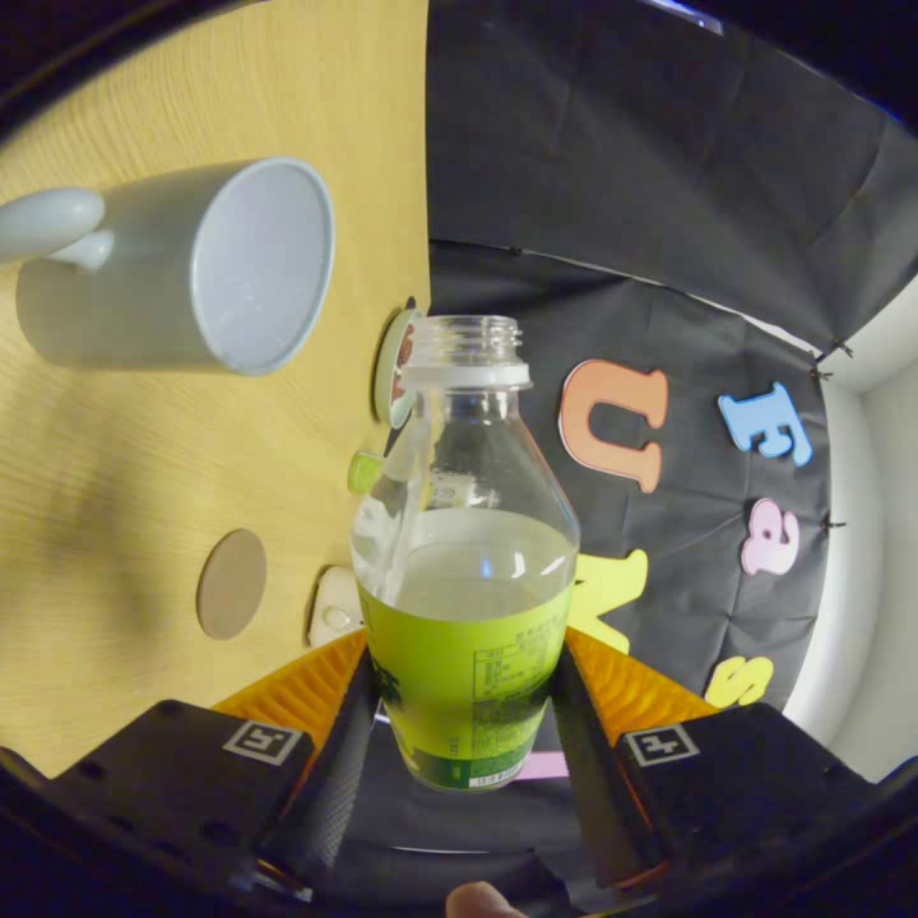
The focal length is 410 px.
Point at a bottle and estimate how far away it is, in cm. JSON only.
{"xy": [467, 524], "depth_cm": 9.2}
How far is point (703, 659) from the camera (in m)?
0.764
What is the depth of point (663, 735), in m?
0.062
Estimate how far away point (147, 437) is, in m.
0.145
